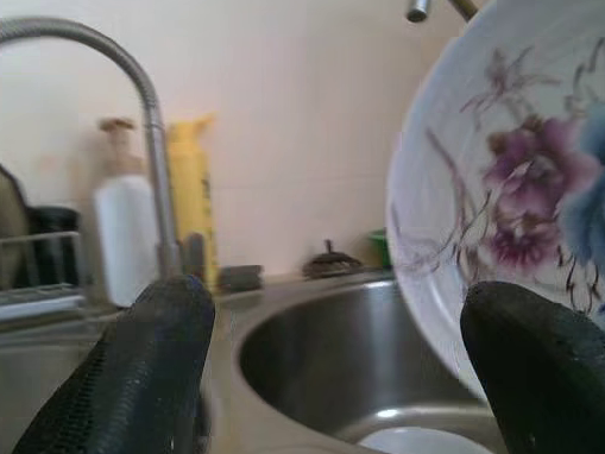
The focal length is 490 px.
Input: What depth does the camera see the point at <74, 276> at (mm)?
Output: ~471 millimeters
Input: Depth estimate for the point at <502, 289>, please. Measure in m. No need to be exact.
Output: ~0.09 meters
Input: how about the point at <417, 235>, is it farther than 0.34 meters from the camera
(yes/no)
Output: no
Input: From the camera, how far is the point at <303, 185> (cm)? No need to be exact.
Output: ~63 centimeters
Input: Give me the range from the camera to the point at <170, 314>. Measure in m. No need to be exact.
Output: ~0.08 meters
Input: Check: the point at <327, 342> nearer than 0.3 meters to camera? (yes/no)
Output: no
